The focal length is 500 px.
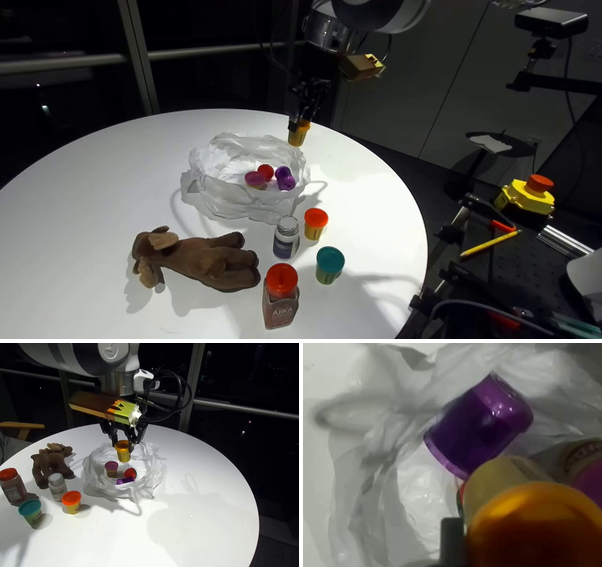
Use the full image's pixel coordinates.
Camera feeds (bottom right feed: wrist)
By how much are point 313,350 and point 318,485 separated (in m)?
0.097

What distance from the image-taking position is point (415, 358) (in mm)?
322

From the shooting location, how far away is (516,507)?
0.145 m

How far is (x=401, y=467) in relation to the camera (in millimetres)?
349

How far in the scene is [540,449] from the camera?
347 mm

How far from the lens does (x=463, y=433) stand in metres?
0.303

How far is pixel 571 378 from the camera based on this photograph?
0.320 m

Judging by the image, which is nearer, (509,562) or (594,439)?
(509,562)

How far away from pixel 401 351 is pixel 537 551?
0.202 meters

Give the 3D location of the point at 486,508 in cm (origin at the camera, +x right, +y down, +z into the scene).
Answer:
(1.0, 1.6, 14.8)

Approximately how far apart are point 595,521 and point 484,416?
157 mm

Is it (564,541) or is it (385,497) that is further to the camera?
(385,497)

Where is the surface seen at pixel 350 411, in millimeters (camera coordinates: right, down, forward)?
(-69, -29, 331)

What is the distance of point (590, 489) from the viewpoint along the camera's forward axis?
31.0 cm

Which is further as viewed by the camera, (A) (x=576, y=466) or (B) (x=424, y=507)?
(B) (x=424, y=507)

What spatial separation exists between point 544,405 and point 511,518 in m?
0.198

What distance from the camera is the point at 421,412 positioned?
0.882ft
